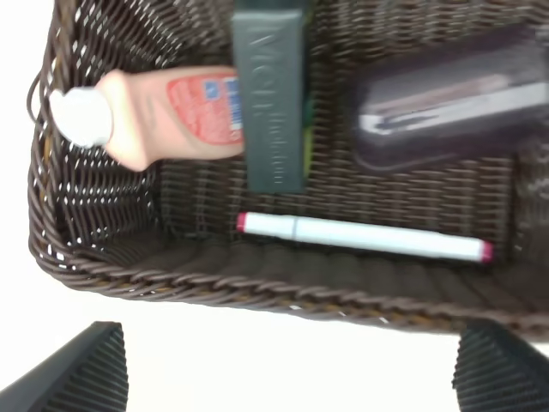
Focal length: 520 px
The segment joining the white pink-tipped marker @ (360, 237) and the spot at (328, 45) has a length of one hundred twenty-three millimetres.
The depth at the white pink-tipped marker @ (360, 237) is three hundred twenty-two millimetres.
The spot at (253, 211) sits three hundred forty-two millimetres from the camera.
The z-distance from the camera to the spot at (521, 221) is three hundred fourteen millimetres.
Going straight from the spot at (253, 211) to the spot at (521, 221) covers one hundred sixty-four millimetres.
In this image, the depth of the spot at (330, 20) is roughly three hundred sixteen millimetres.
The spot at (294, 178) appears at a camera distance of three hundred six millimetres.
